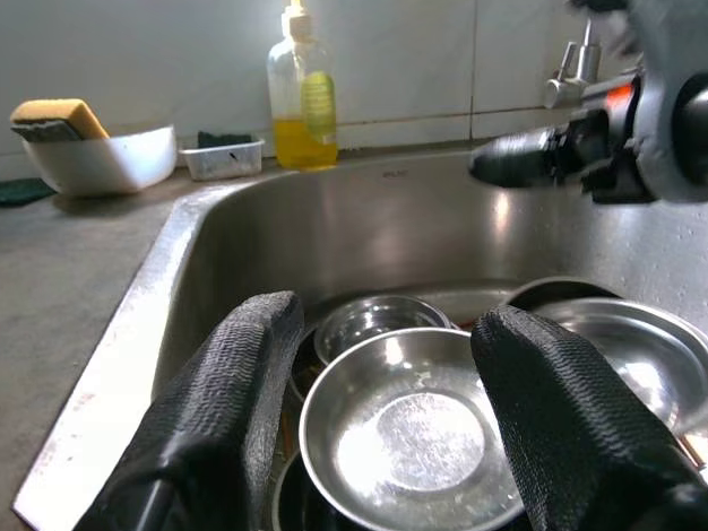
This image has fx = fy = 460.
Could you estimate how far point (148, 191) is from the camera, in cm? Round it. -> 44
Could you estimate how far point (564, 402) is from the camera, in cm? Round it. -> 7
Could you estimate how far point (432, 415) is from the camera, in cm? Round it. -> 34
